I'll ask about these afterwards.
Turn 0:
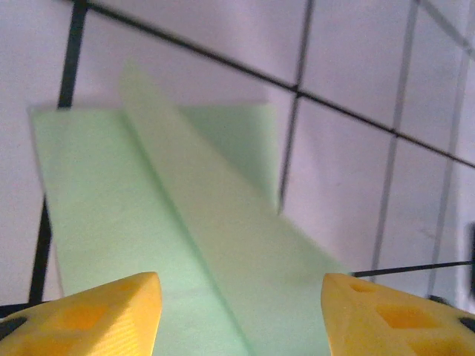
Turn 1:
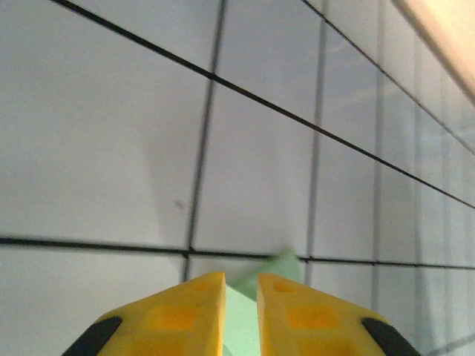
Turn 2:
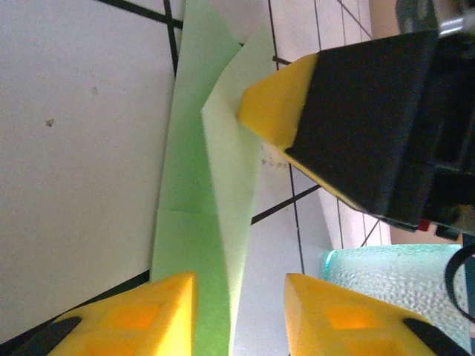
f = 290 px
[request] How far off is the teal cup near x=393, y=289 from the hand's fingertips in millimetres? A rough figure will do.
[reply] 166 mm
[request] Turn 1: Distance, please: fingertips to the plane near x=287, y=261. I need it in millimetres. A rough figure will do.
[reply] 108 mm
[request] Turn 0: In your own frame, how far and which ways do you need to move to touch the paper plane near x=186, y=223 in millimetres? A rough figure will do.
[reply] 22 mm to the left, 2 mm up and 32 mm forward
